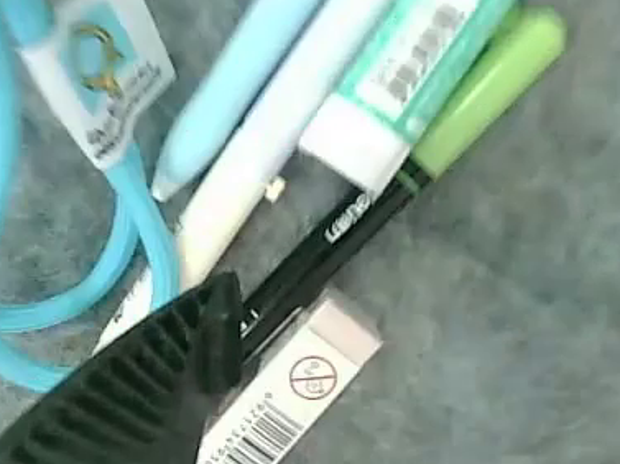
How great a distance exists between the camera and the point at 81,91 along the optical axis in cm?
12.8

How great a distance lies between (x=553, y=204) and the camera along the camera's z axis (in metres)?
0.16

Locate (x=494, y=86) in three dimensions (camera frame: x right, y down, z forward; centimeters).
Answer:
(3.8, -3.0, 15.0)

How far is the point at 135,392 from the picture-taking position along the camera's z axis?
0.326 ft

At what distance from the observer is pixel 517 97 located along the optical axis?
6.28 inches

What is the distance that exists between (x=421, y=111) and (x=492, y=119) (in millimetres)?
22

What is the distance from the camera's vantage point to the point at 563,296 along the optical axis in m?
0.17

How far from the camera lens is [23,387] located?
172 millimetres

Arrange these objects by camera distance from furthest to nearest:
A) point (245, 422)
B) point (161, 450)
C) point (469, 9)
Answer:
point (245, 422)
point (469, 9)
point (161, 450)

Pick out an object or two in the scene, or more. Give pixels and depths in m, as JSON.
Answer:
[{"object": "green-capped marker", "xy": [489, 84], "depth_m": 0.150}, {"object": "white pen", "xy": [316, 68], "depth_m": 0.148}, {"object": "small white tag", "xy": [102, 68], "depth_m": 0.133}, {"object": "glue stick", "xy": [456, 4], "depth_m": 0.137}, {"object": "eraser", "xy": [283, 405], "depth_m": 0.158}, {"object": "stationery", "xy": [390, 102], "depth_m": 0.139}]

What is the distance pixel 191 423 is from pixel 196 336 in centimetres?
1.3

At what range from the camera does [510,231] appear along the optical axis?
0.17 metres

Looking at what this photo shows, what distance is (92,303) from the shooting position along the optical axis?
6.49 inches

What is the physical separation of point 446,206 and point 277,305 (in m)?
0.04

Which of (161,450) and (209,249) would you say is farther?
(209,249)

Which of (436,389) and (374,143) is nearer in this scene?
(374,143)

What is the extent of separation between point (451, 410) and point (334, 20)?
0.303ft

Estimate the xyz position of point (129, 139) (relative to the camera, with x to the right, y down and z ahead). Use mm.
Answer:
(-36, -18, 145)
